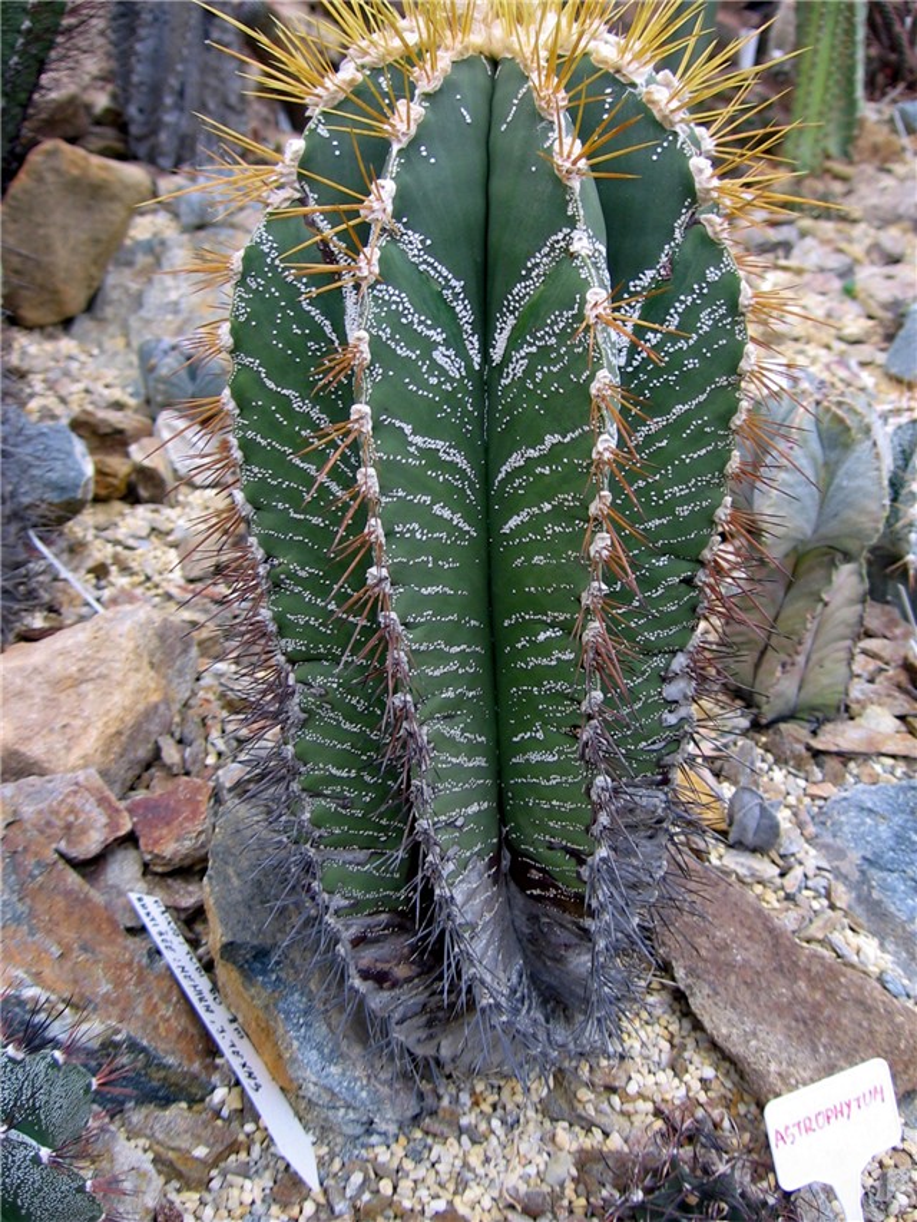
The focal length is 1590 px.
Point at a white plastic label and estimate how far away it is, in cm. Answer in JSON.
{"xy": [231, 1040], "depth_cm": 60.2}
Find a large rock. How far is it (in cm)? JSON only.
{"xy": [294, 993], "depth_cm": 59.8}
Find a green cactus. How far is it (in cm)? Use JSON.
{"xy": [808, 552], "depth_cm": 74.4}
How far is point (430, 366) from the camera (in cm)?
49.5
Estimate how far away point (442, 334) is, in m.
0.50
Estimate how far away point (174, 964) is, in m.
0.62
